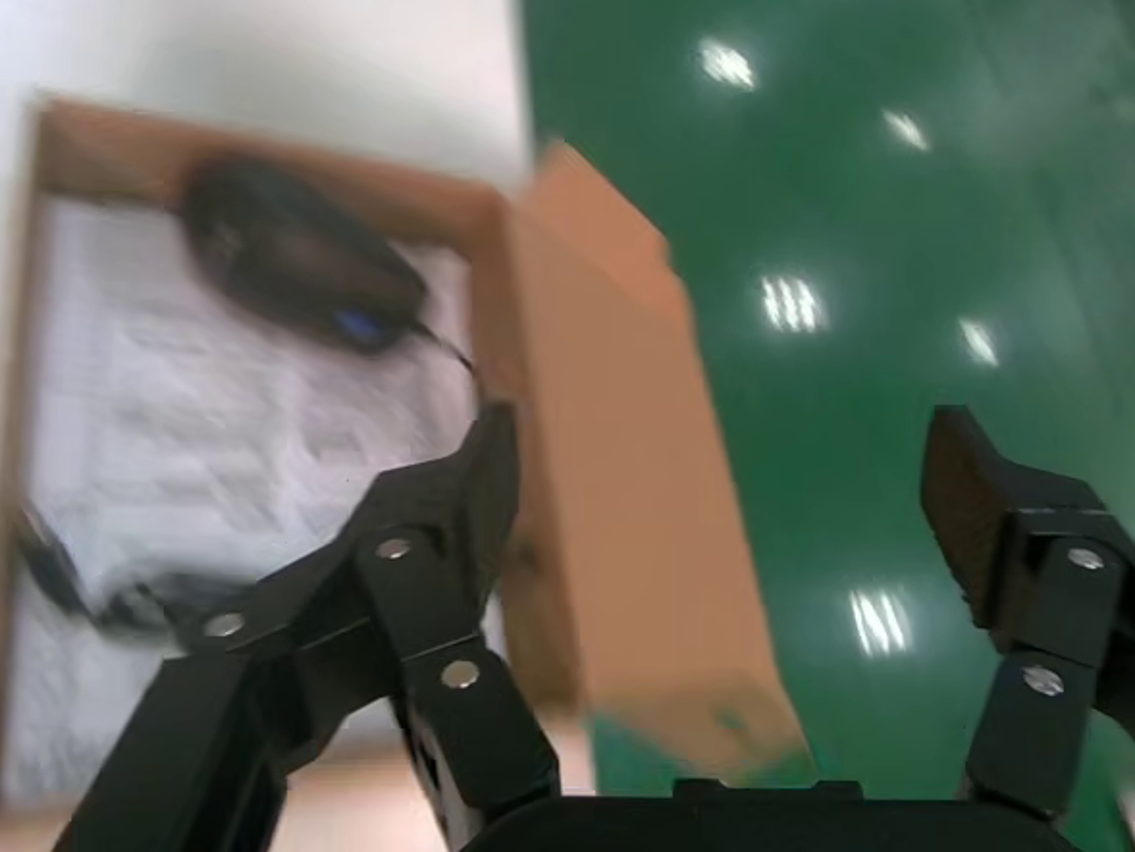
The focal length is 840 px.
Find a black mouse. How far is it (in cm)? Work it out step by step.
Pixel: (295, 259)
Opposite edges: (262, 315), (338, 206)
Size in the image = √((338 − 262)² + (315 − 206)²) = 133 px
True size ≈ 5.4 cm
Distance from the camera = focal length × true size / size in the image = 840 × 5.4 / 133 = 34.1 cm
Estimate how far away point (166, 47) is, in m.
0.371
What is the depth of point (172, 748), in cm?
7.8
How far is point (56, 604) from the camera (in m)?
0.267
